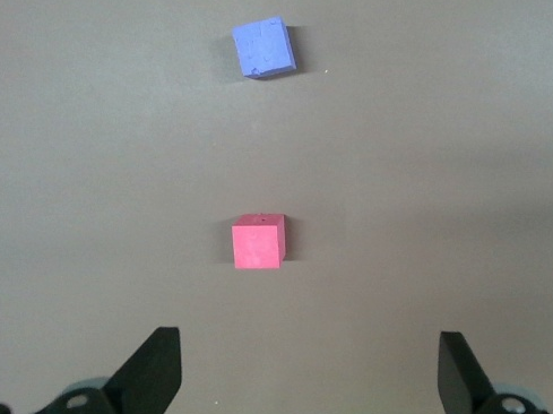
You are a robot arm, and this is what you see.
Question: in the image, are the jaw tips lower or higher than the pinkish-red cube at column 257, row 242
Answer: lower

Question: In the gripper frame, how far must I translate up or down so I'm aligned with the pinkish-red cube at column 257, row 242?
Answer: down: 1.7 in

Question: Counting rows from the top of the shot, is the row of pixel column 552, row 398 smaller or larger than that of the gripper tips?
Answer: larger

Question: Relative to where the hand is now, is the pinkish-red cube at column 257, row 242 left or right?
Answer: left

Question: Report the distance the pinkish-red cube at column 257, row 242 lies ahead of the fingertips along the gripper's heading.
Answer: about 16.0 in

